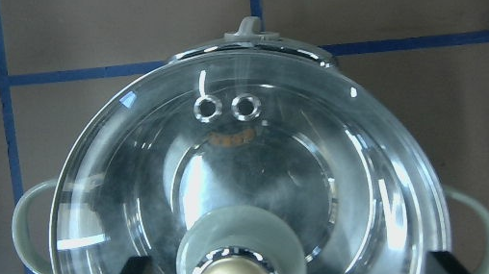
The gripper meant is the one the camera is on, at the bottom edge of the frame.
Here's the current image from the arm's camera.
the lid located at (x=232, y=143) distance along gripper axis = 13.3 centimetres.
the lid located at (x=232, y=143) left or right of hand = Left.
